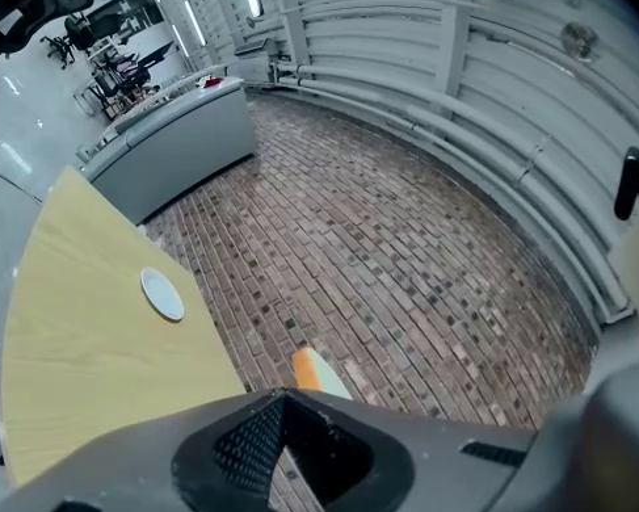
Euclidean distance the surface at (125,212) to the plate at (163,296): 1.366m
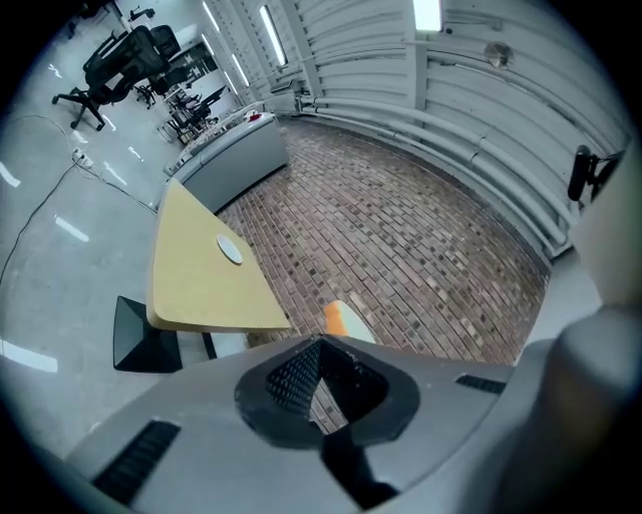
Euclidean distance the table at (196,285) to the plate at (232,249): 0.362m
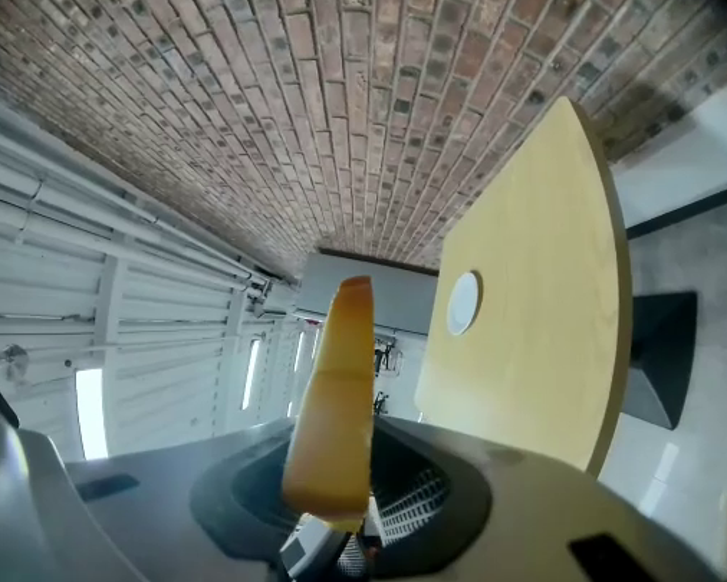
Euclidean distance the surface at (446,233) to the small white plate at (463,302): 0.806m
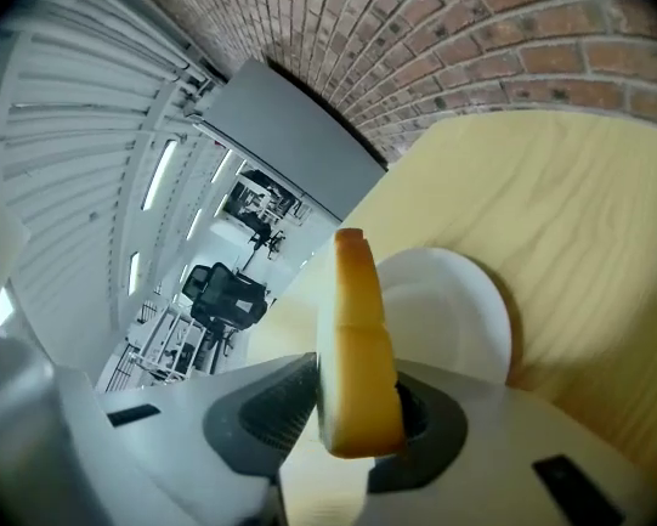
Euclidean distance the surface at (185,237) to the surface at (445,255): 5.885m
